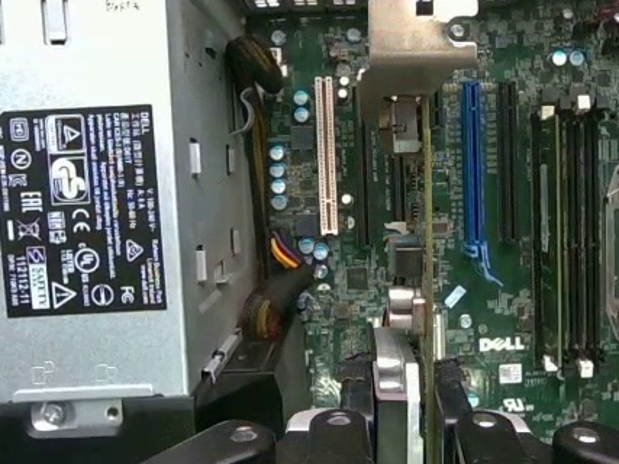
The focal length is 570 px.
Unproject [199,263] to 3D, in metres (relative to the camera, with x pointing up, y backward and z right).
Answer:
(-0.011, -0.208, -0.038)

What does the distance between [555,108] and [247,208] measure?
17.6cm

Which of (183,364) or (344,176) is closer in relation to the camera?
(183,364)

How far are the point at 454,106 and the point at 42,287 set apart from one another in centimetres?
22.3

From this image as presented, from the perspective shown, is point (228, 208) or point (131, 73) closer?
point (131, 73)

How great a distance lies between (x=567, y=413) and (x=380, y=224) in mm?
158

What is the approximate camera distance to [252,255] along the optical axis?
312 millimetres

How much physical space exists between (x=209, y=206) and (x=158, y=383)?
0.230 feet

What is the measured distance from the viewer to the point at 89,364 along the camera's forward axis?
0.190 metres

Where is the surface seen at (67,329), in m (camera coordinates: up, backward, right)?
(-0.031, -0.189, -0.076)

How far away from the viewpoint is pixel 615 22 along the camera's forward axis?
11.59 inches

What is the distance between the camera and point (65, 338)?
7.44 inches

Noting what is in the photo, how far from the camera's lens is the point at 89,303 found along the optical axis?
0.187 meters

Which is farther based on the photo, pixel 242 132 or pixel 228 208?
pixel 242 132

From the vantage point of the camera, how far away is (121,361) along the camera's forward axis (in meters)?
0.189

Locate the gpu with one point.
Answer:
[405,284]

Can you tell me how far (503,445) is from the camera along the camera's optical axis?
100mm

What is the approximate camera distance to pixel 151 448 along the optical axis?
19.0cm

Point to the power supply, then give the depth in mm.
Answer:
(64, 199), 184 mm
